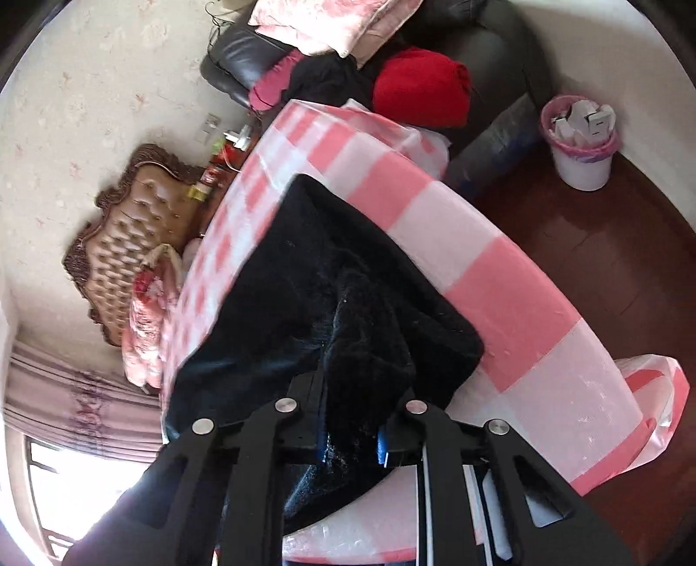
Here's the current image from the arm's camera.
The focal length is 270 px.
How do the spot at [483, 272] and the spot at [364, 137] compare, which is closer to the camera?
A) the spot at [483, 272]
B) the spot at [364, 137]
A
How do the spot at [395, 127] and the spot at [191, 199] compare, which is closer to the camera?
A) the spot at [191, 199]
B) the spot at [395, 127]
B
How do the spot at [376, 285] and the spot at [564, 244] compare, which is closer to the camera?
A) the spot at [376, 285]
B) the spot at [564, 244]
A
Give me the depth of the spot at [246, 78].
A) 77.7 cm
B) 111.0 cm
A
For the log: distance between the spot at [246, 78] and the spot at [564, 244]?
A) 282.9 cm
B) 129.1 cm
C) 58.9 cm
D) 620.3 cm
B
